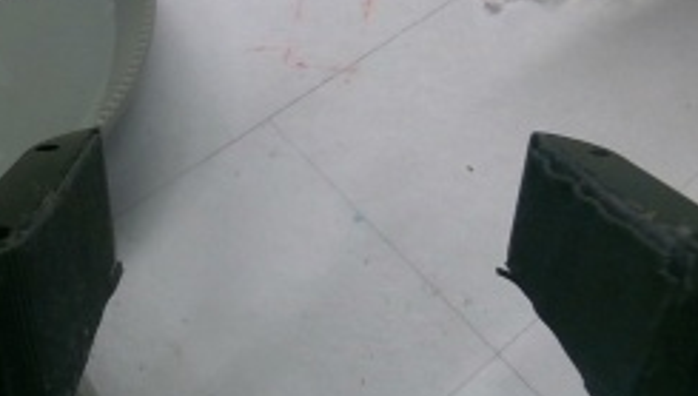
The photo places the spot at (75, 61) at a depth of one hundred eighty-nine millimetres.
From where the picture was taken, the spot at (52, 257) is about seventy-nine millimetres away.
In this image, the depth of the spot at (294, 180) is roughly one hundred seventy-four millimetres.
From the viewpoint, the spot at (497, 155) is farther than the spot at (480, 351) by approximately thirty millimetres.
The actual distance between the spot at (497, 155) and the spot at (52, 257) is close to one hundred thirty-three millimetres.
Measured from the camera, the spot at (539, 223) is one hundred three millimetres away.
